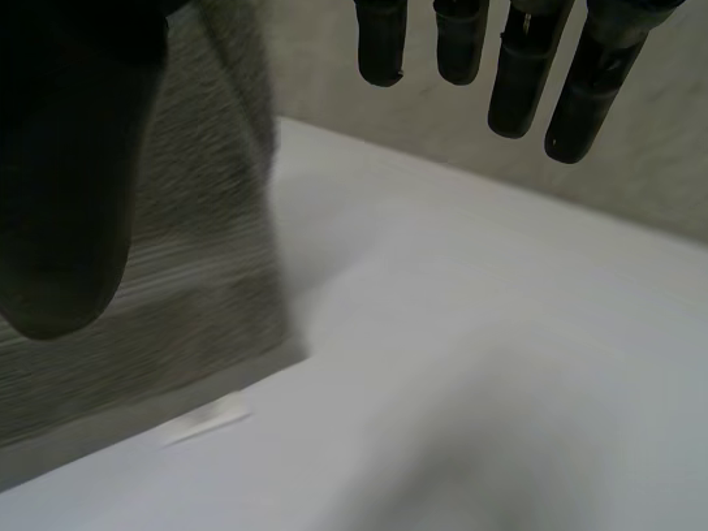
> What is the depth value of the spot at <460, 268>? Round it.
Approx. 47 centimeters
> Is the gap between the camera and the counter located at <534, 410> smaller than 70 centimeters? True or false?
True
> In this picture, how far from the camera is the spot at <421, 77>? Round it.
Approx. 77 centimeters
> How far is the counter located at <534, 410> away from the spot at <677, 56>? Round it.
Approx. 47 centimeters
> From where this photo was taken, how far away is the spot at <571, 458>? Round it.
Approx. 28 centimeters
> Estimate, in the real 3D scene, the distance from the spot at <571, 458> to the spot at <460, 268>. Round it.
Approx. 21 centimeters
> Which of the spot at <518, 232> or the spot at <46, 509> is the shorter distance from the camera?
The spot at <46, 509>
